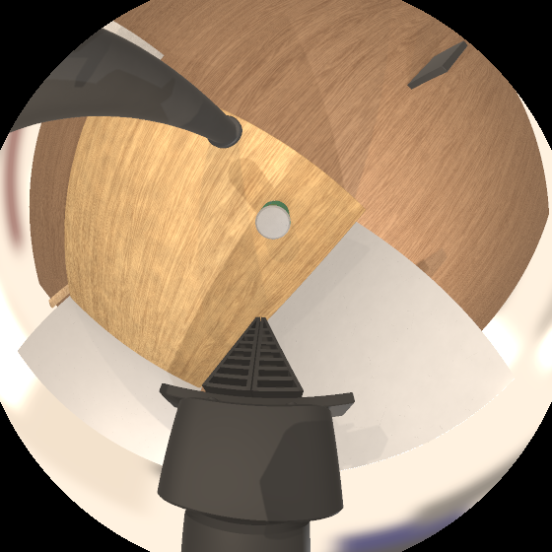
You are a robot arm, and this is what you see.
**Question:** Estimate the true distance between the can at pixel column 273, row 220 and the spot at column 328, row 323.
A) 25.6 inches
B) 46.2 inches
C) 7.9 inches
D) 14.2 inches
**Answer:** A

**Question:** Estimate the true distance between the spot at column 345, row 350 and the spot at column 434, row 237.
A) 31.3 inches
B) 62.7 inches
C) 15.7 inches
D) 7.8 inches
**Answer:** B

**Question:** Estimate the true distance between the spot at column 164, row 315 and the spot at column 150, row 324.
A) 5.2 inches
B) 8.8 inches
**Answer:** A

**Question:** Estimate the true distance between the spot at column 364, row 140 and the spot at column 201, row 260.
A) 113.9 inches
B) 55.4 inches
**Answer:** B

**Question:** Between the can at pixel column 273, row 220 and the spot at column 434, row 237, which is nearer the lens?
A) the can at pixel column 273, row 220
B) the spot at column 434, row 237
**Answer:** A

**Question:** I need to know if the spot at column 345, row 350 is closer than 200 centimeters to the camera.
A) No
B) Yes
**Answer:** B

